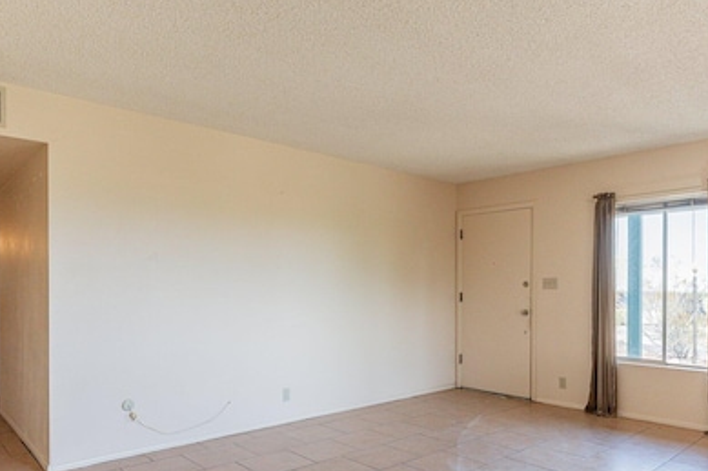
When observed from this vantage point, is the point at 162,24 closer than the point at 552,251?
Yes

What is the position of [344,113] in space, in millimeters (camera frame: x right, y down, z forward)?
(-55, -905, 4118)

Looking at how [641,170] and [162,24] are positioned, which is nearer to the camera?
[162,24]

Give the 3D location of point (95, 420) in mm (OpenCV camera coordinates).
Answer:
(-1837, 1336, 3715)

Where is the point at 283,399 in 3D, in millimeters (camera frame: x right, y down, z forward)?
(-653, 1539, 4797)

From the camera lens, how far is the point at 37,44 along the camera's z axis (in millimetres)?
3054

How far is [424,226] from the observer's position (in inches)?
249

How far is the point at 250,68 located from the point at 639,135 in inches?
130

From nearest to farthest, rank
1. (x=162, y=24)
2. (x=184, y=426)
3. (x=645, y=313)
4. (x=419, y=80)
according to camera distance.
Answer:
(x=162, y=24)
(x=419, y=80)
(x=184, y=426)
(x=645, y=313)

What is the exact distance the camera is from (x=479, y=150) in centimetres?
509

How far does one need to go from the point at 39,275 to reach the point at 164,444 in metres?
1.55

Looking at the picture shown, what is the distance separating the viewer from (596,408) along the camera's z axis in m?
4.99

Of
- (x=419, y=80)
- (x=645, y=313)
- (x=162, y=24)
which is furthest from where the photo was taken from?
(x=645, y=313)

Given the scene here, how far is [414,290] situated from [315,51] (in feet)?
11.7

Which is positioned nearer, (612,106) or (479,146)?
(612,106)

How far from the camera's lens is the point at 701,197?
4.64m

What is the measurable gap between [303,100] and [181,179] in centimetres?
122

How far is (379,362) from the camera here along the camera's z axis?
18.6 ft

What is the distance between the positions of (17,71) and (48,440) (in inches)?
93.7

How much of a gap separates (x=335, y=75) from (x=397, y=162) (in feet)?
7.63

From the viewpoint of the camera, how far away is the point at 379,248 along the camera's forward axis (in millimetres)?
5778

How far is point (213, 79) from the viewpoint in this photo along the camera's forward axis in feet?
11.5

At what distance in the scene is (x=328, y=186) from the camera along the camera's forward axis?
211 inches
